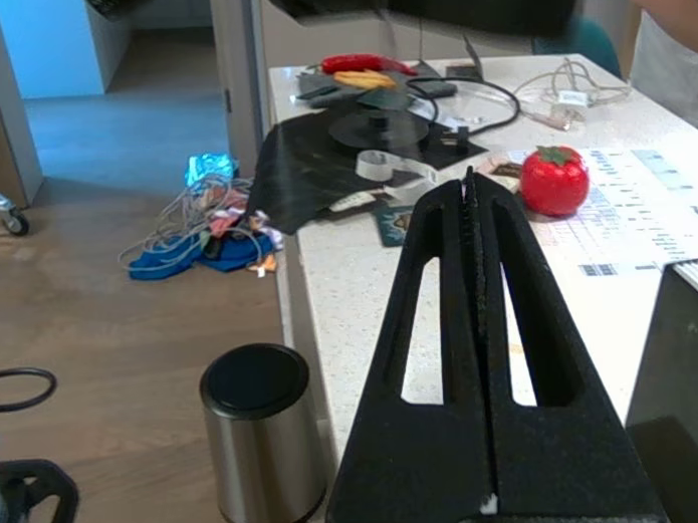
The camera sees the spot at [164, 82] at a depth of 12.4 feet.
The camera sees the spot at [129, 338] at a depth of 6.2 feet.
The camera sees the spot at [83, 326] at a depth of 6.4 feet.
